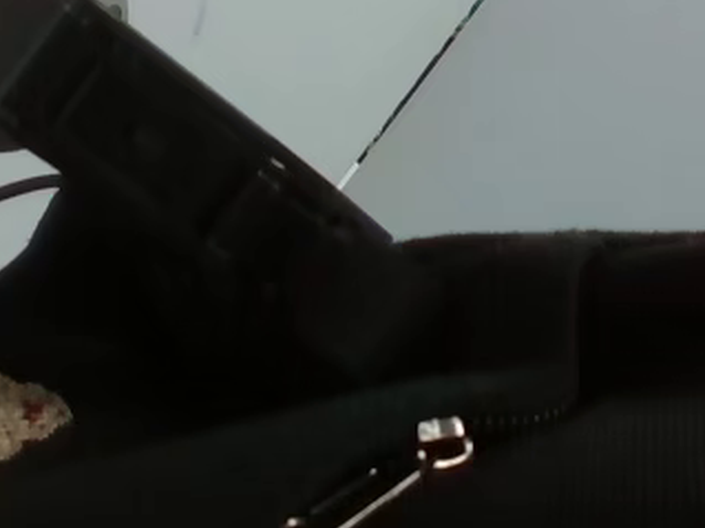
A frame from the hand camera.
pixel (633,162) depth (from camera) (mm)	828
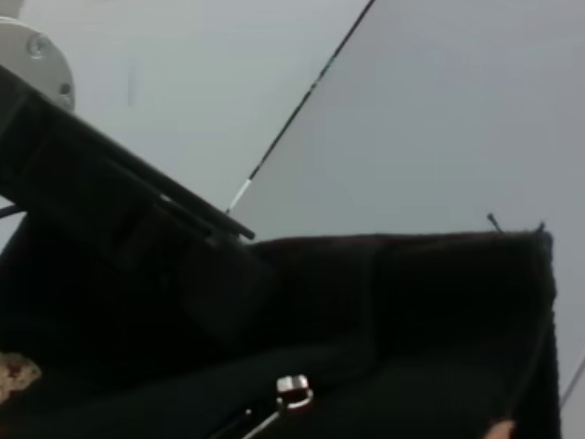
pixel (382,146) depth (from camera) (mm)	893
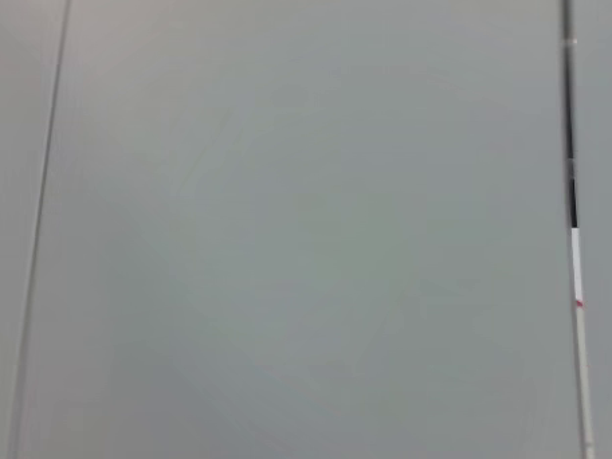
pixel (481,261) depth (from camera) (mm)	534
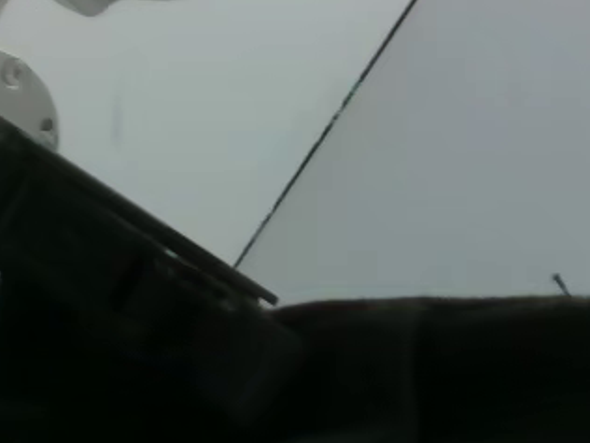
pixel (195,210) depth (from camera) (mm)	909
